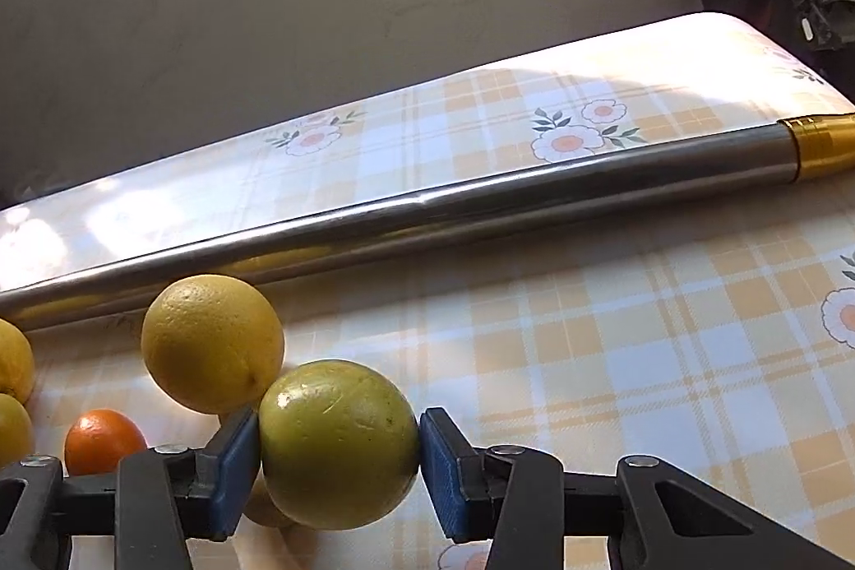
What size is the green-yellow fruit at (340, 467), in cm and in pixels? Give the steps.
Actual size ≈ 3.7 cm
Edge pixels: (335, 360), (343, 529)
Size in the image = sqrt((343 - 335)^2 + (529 - 360)^2) = 169 px
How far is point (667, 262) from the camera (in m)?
0.23
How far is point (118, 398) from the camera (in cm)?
28.3
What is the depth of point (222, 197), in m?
0.39
